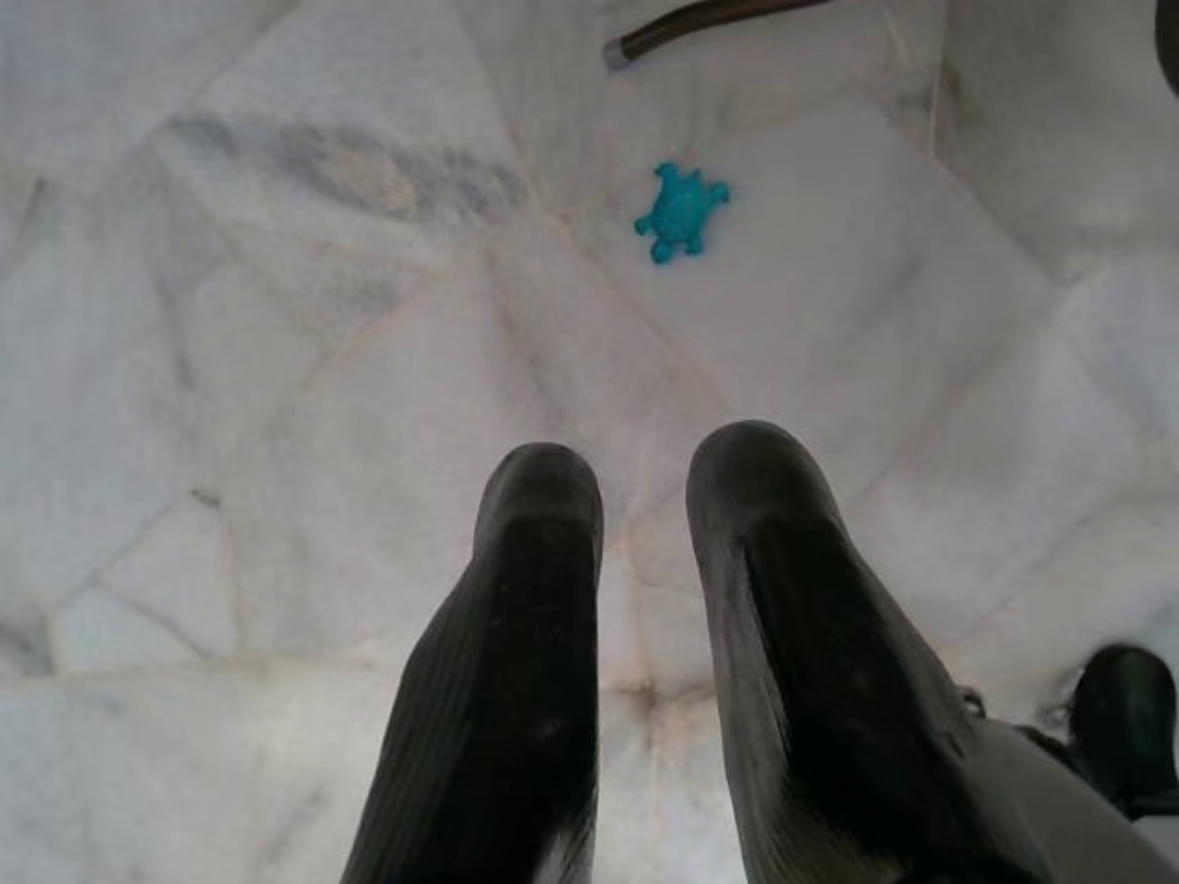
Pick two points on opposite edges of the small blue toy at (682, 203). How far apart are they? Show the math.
Actual span ~ 9.2 cm
Opposite edges: (654, 260), (698, 172)
Span in the image = sqrt((698 - 654)**2 + (260 - 172)**2) = 98 px
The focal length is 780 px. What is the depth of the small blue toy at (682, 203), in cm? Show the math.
Distance = focal length * actual span / span in the image = 780 * 9.2 / 98 = 73.2 cm
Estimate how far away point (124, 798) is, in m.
0.780
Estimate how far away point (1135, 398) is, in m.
0.650
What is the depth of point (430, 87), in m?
0.764
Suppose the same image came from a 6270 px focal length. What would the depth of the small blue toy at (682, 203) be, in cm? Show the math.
Distance = focal length * actual span / span in the image = 6270 * 9.2 / 98 = 588.6 cm
